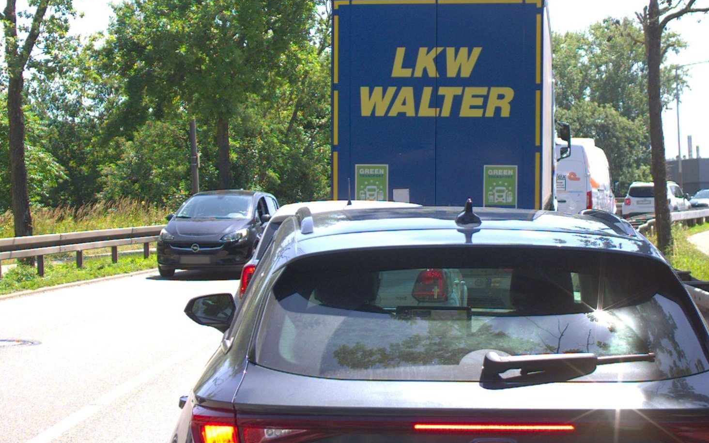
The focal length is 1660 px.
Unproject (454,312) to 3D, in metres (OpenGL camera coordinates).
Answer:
(0.25, -0.23, -4.24)

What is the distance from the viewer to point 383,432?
3970 millimetres

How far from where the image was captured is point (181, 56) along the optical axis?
124 ft

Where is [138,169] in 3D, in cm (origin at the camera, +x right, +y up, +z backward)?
(-725, 174, -5567)

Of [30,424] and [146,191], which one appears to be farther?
[146,191]

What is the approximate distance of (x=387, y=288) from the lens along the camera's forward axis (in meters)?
4.40

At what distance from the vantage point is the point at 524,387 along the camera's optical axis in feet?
13.2

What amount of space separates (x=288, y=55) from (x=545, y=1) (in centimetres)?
2260

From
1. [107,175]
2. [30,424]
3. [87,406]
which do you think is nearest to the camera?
[30,424]

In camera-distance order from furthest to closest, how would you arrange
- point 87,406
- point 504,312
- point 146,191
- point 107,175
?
point 107,175, point 146,191, point 87,406, point 504,312

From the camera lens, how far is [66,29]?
2771cm

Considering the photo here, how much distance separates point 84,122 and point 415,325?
57.5 m

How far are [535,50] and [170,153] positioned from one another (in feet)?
114

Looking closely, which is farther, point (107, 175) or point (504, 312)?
point (107, 175)

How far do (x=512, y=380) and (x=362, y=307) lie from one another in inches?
20.9

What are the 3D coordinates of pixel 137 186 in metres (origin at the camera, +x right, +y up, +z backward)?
(-7.20, 1.16, -54.97)

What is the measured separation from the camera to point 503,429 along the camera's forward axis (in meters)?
3.88

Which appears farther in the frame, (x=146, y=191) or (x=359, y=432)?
(x=146, y=191)

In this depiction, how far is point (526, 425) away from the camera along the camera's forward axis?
393 centimetres

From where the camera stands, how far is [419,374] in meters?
4.04

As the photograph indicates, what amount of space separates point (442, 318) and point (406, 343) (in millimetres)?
130

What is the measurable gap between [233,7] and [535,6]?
19.3 metres

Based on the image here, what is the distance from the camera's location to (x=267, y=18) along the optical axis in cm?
3878
